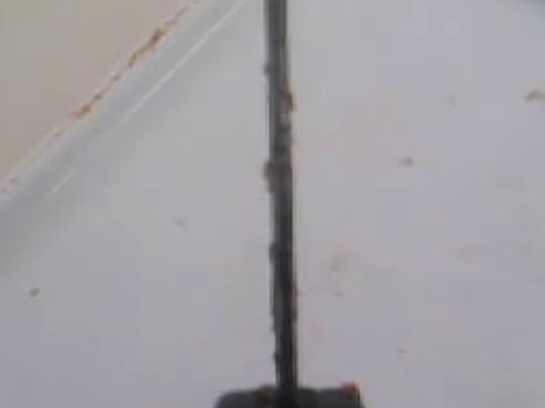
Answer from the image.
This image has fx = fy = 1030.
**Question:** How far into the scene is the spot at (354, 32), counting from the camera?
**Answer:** It's about 255 millimeters away.

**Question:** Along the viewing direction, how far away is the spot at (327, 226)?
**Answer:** Maybe 232 millimeters.

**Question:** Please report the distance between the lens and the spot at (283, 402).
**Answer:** Roughly 113 millimeters from the viewpoint.

